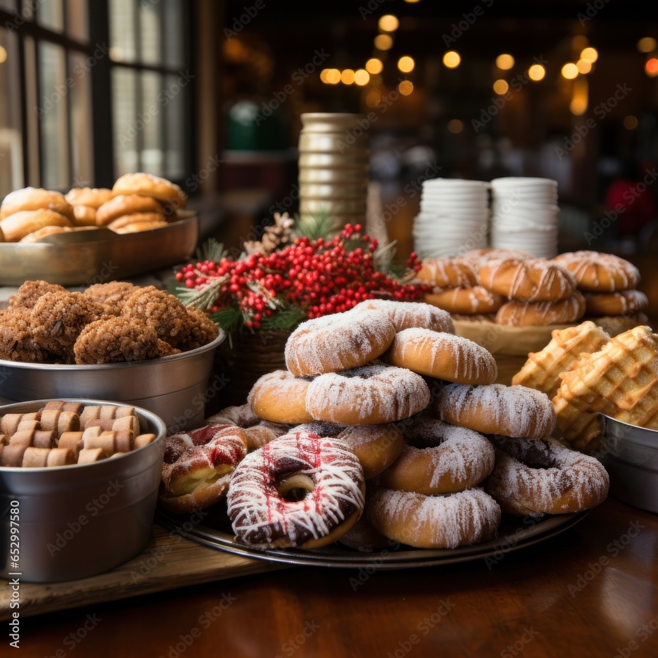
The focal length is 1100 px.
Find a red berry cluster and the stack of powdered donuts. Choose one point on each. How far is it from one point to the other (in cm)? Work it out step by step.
Red berry cluster: at (304, 277), depth ≈ 94.1 cm
Stack of powdered donuts: at (380, 441), depth ≈ 75.9 cm
Offset in the image plane ≈ 13.4 cm
Depth offset = 94.1 - 75.9 = 18.2 cm
Distance = sqrt(offset in the image plane^2 + depth offset^2) = sqrt(13.4^2 + 18.2^2) = 22.6 cm
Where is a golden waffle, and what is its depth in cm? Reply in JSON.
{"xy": [559, 356], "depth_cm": 90.0}
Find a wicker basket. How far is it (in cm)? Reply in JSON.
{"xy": [246, 364], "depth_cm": 97.5}
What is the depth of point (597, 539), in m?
0.795
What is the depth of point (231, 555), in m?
0.750
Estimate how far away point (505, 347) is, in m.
0.986
